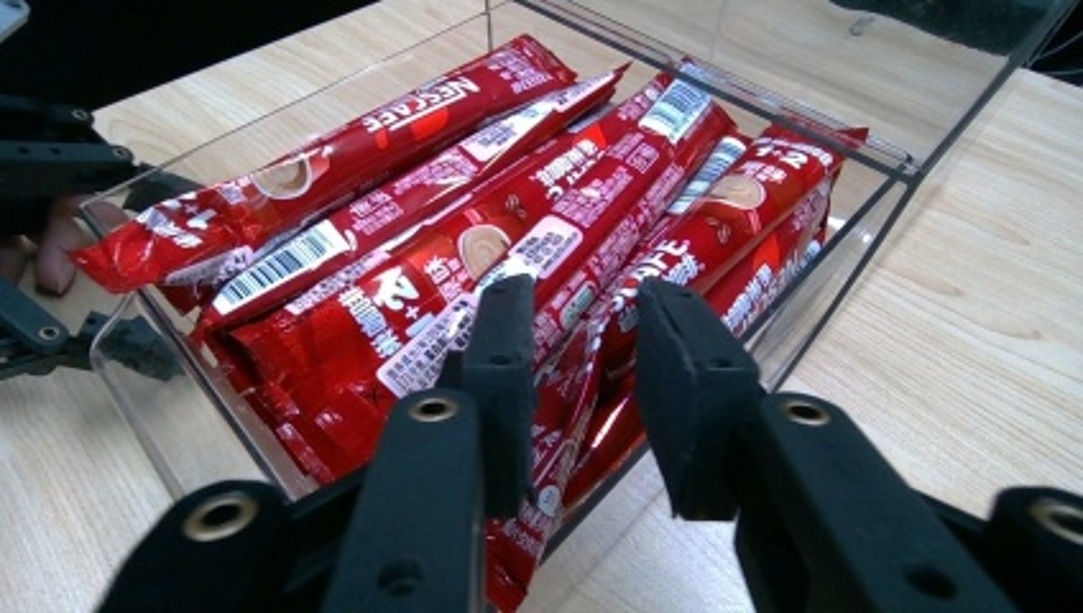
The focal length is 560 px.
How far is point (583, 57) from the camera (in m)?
0.184
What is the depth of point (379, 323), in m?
0.111
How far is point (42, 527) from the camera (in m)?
0.187
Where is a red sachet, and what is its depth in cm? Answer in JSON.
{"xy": [192, 238], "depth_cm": 12.8}
